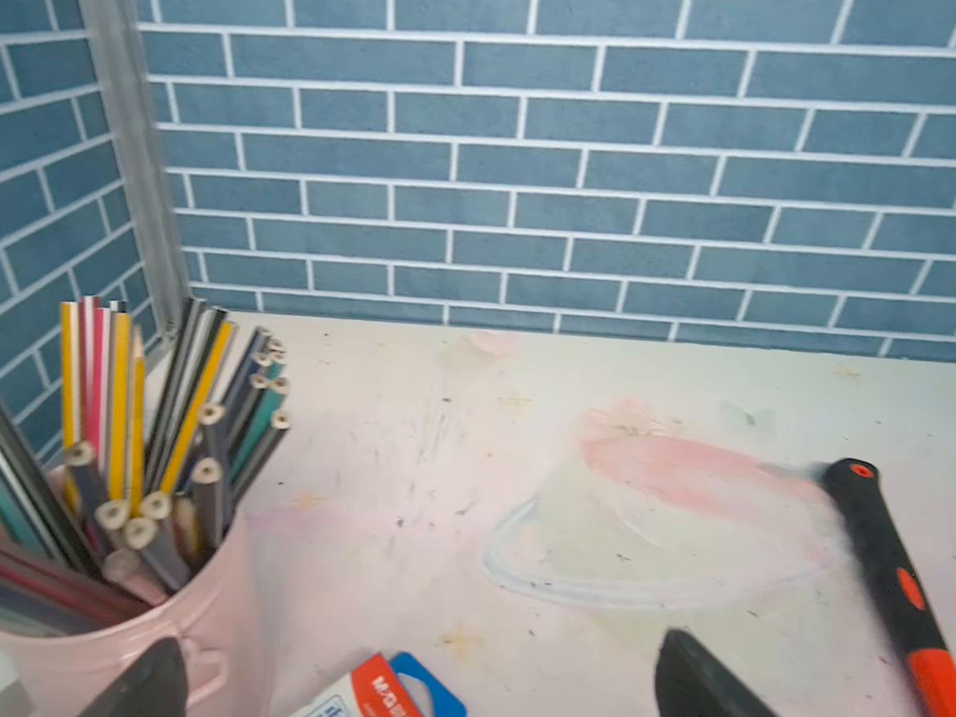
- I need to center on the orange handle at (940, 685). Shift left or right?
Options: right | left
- right
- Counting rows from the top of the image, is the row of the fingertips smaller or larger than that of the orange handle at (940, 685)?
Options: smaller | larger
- smaller
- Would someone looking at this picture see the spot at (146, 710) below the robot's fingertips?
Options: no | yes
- yes
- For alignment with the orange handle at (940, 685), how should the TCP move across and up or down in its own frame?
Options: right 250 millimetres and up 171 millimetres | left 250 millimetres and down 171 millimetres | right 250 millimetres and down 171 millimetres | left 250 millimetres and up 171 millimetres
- right 250 millimetres and down 171 millimetres
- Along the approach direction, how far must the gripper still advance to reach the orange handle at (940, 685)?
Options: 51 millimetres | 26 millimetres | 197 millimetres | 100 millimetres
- 100 millimetres
